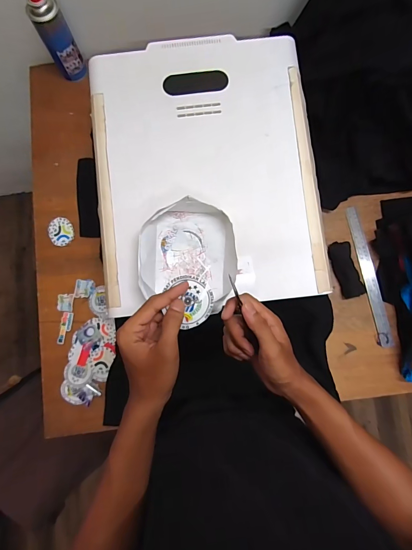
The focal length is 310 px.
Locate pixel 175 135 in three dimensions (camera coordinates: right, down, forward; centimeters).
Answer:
(-5.7, -26.3, 58.5)

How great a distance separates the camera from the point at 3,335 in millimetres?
1544

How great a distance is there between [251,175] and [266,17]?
0.46 m

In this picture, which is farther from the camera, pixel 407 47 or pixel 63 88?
pixel 63 88

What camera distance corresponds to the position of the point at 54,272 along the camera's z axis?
72.1cm

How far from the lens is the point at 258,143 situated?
1.903 feet

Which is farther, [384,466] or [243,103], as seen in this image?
[243,103]

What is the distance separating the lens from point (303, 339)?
65.5 cm

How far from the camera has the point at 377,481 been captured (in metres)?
0.36

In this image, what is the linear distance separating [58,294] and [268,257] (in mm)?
485

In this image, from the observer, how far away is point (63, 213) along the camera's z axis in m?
0.74

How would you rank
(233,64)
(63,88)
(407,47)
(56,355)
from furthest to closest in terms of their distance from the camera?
(63,88) > (56,355) > (233,64) > (407,47)

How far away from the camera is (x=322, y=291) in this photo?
0.55m

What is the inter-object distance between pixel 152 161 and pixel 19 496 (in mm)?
978

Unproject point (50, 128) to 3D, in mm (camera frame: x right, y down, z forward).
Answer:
(-391, -367, 784)

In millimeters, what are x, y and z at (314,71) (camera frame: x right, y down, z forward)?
(221, -417, 639)

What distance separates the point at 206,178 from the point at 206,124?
10.7cm

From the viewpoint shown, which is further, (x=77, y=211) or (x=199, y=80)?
(x=77, y=211)

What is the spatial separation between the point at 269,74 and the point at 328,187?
0.27 m

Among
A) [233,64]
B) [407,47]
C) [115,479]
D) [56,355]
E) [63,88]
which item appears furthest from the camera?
[63,88]

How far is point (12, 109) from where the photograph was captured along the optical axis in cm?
168.8

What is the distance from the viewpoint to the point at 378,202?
2.400 feet

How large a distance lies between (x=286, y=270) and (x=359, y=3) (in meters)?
0.48
